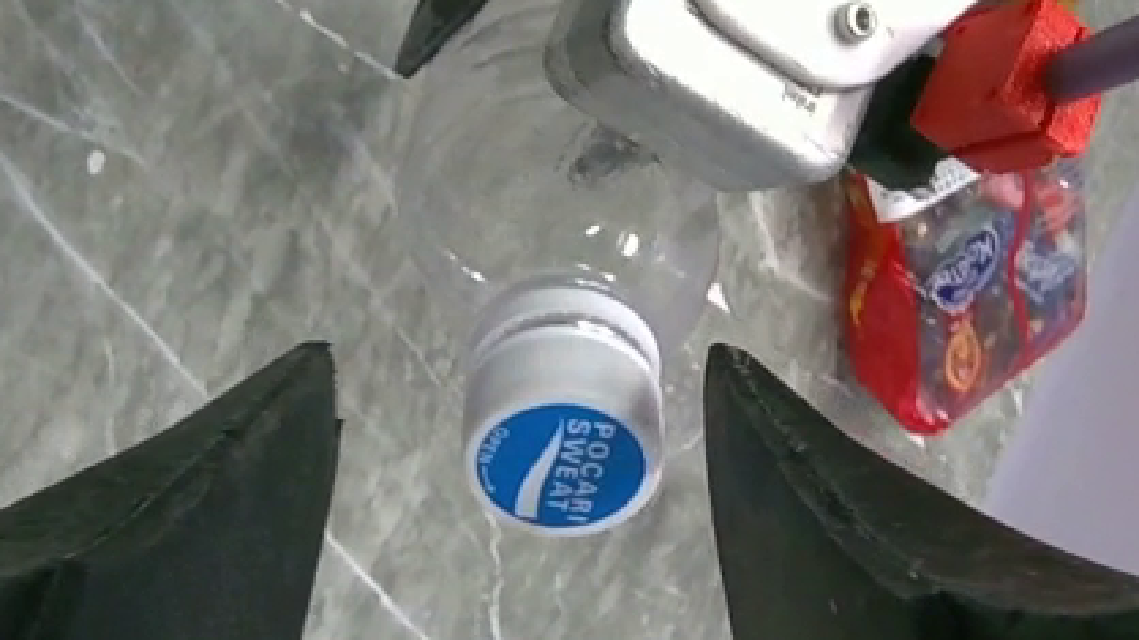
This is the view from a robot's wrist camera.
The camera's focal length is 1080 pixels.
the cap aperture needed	0.029 m.
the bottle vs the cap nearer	The cap.
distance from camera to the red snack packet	0.543 m.
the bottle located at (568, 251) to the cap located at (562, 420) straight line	0.038 m.
